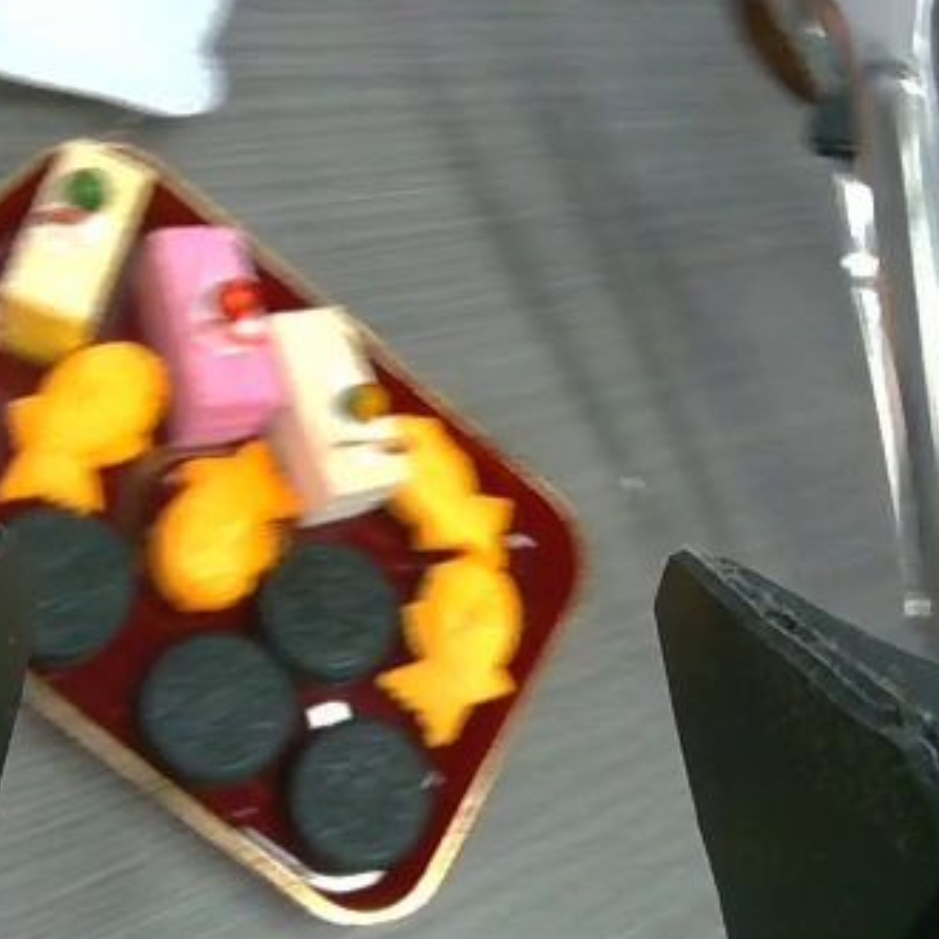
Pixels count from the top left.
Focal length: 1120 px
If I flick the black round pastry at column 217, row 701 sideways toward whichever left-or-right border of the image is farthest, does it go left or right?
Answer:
right
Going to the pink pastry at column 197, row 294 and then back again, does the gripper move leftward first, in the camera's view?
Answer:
yes
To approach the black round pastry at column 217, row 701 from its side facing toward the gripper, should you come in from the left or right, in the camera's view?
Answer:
right
